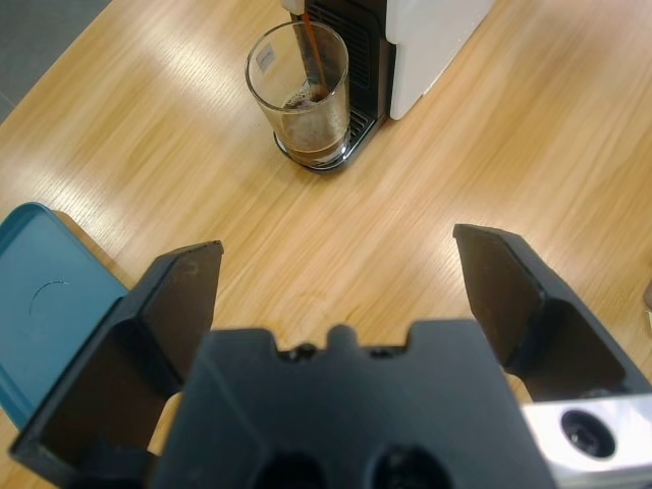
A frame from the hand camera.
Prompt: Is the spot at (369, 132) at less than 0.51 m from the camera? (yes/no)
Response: Yes

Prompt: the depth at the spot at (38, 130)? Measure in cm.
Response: About 35.9 cm

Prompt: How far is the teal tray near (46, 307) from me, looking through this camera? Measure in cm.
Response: About 31.5 cm

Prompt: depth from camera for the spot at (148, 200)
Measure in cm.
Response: About 32.6 cm

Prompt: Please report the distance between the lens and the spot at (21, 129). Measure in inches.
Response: About 14.3 in

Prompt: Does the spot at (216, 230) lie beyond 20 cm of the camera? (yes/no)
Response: Yes

